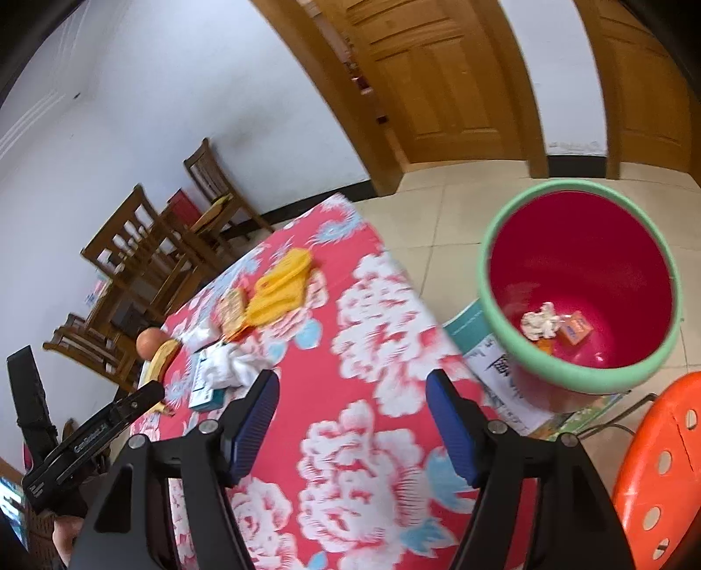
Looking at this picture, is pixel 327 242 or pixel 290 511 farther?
pixel 327 242

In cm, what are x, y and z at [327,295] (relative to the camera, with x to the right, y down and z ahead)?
(-2.6, -1.1, 30.0)

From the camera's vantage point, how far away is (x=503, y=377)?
39.0 cm

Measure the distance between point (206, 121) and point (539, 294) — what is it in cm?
199.8

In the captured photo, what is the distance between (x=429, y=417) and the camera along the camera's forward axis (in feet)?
0.553

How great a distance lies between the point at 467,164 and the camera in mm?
1300

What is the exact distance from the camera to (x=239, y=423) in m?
0.076

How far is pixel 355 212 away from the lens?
0.388 meters

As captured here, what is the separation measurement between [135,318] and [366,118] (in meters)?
2.102

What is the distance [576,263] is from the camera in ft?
0.933

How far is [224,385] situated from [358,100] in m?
1.485

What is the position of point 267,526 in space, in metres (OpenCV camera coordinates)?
(-0.070, 0.185, 0.161)

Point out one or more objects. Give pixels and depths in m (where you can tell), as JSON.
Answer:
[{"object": "crumpled tissue", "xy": [539, 322], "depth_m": 0.364}, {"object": "orange plastic stool", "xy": [657, 460]}, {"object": "orange packet", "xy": [576, 329], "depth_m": 0.311}]

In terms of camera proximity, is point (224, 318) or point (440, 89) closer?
point (224, 318)

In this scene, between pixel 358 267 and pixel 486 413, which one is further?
pixel 358 267

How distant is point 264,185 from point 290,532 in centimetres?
196.5

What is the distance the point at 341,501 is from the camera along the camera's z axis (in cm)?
15.6

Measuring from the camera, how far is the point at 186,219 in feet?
6.609
